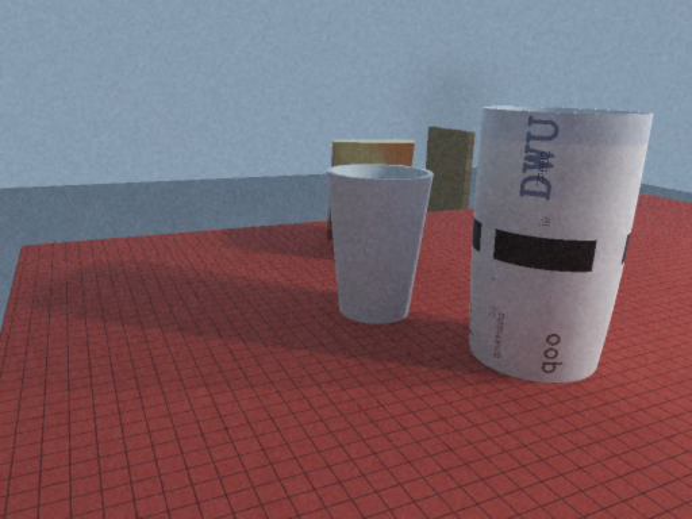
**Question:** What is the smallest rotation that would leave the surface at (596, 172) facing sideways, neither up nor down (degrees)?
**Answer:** 0 deg

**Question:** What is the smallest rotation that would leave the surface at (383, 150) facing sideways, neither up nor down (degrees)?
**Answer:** 11 deg

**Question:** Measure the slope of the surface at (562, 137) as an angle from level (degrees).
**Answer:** 90 deg

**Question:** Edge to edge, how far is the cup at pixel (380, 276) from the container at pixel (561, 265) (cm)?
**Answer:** 3.3 cm

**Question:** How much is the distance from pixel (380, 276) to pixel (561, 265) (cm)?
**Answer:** 11.4 cm

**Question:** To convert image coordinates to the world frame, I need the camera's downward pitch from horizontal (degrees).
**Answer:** 17 deg

